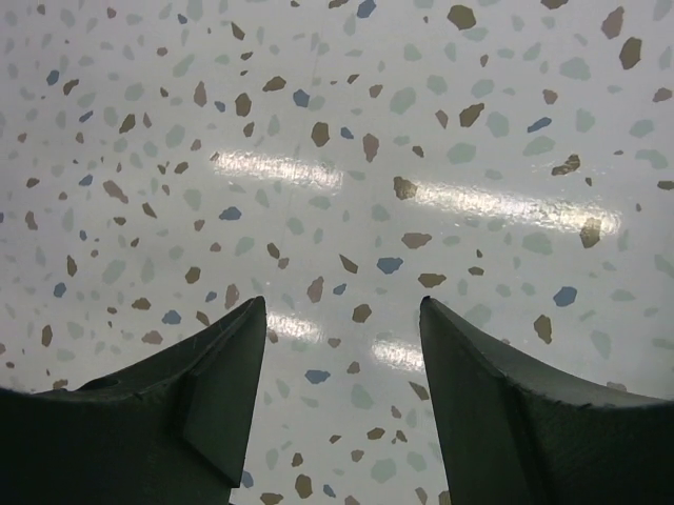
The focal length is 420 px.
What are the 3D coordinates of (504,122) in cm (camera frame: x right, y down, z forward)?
(11.0, -9.4, 28.4)

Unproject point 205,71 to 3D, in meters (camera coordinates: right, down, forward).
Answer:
(-0.115, -0.155, 0.338)

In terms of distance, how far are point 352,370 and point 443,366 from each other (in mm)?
204

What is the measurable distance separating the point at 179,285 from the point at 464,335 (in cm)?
29.4

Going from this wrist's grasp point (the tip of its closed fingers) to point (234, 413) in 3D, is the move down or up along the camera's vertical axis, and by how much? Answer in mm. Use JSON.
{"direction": "down", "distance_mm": 23}

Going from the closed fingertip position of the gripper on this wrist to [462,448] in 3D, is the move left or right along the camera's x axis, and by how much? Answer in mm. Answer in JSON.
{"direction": "right", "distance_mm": 29}

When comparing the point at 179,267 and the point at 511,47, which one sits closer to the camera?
the point at 511,47

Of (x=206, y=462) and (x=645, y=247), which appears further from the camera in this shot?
(x=645, y=247)

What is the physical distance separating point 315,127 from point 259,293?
0.14 m

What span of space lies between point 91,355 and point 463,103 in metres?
0.38

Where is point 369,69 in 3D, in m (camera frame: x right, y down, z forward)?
(0.018, -0.141, 0.306)

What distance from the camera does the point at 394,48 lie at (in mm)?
302

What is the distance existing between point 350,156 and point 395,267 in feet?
0.29

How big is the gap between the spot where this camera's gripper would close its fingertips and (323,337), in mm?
173

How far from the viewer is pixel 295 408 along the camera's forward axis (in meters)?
0.32

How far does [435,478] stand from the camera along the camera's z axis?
11.71 inches

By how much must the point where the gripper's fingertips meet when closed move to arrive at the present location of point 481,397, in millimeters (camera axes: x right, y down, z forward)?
(29, 10, -66)

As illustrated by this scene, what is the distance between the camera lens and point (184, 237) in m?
0.34

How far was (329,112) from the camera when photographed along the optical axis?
1.030 ft

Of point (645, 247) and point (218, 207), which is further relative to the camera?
point (218, 207)

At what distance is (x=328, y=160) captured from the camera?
31.4cm

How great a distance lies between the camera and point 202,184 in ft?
1.11

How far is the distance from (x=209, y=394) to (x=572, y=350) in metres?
0.26

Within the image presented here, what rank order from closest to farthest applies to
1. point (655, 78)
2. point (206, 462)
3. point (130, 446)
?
1. point (130, 446)
2. point (206, 462)
3. point (655, 78)

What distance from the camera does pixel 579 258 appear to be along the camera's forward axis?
274 mm

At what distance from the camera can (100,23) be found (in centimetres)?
36.3

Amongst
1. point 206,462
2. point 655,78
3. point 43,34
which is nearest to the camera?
point 206,462
